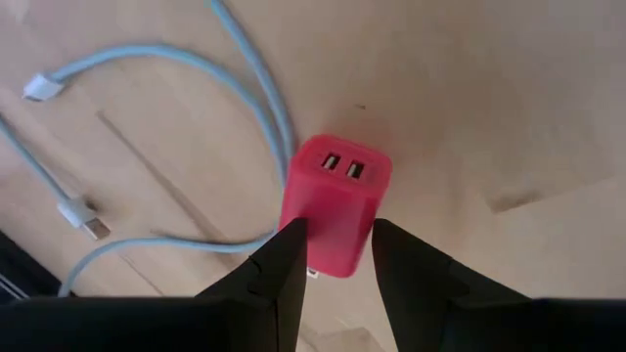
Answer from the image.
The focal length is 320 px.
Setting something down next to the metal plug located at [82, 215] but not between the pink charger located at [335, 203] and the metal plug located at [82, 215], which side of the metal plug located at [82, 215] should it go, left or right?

Left

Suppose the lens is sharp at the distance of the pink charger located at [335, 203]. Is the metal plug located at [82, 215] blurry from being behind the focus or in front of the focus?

Behind the focus

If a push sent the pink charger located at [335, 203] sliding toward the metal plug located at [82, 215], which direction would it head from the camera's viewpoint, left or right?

Left

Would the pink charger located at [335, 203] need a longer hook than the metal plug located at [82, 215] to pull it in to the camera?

No

